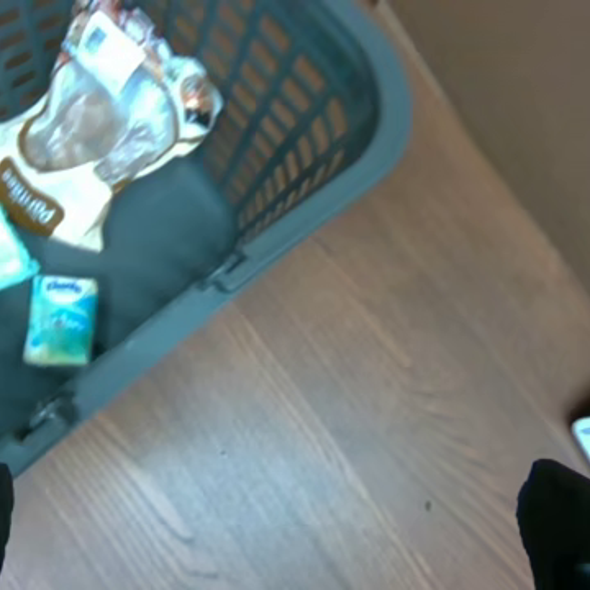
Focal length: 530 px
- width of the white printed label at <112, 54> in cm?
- Roughly 4.7 cm.
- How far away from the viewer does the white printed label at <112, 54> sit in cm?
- Roughly 40.9 cm.
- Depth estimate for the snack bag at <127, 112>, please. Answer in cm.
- Roughly 42.1 cm.
